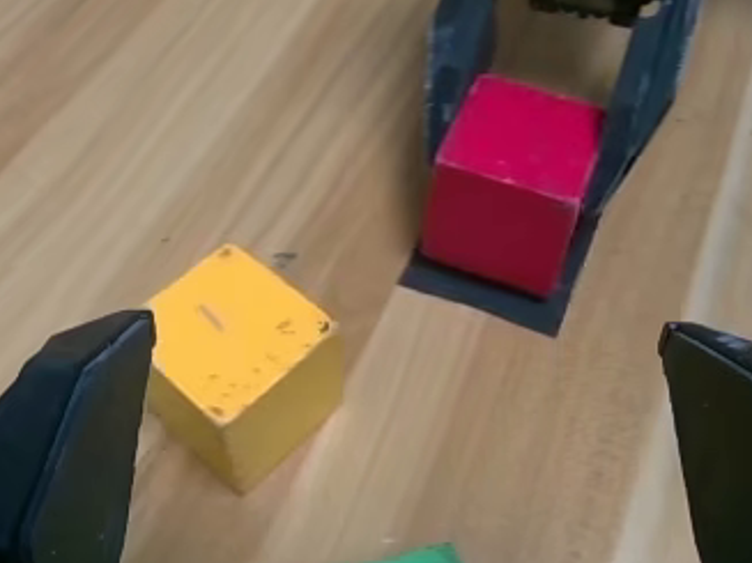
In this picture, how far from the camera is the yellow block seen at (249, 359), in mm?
209 millimeters
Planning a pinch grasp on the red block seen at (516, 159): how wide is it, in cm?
3.9 centimeters
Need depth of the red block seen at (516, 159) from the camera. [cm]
24.0 centimeters
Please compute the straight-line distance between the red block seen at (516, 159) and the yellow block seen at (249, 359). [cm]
9.0 centimeters
